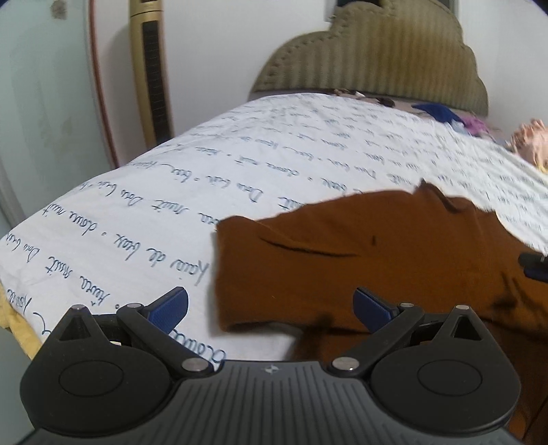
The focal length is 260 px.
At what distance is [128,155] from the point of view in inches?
44.50

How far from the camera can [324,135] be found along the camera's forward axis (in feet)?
1.54

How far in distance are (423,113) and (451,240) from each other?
1091 mm

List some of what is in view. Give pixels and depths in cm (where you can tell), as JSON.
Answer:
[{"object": "padded olive headboard", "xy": [370, 58], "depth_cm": 109.3}, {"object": "tall gold tower fan", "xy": [151, 68], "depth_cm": 73.4}, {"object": "pale glass door", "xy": [45, 103]}, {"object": "brown knit sweater", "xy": [377, 260], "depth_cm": 23.9}]

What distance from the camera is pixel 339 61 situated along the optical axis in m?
1.08

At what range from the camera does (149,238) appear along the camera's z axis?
24.8 centimetres

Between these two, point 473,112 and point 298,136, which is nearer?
point 298,136

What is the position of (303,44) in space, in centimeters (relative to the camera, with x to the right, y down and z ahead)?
(15.3, -87.4, 98.9)

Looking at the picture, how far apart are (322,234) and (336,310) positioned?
0.314 feet

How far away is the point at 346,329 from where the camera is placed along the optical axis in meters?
0.18

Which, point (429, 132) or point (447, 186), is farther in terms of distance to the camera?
point (429, 132)

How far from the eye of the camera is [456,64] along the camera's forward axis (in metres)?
1.19

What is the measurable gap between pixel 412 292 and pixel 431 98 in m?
1.76

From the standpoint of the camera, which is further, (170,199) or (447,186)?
(447,186)

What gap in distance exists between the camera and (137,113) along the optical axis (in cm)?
100.8

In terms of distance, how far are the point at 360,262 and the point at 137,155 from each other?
1251 mm

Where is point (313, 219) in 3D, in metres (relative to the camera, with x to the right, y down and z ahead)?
(0.048, -0.009, 0.284)

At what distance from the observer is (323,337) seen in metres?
0.18
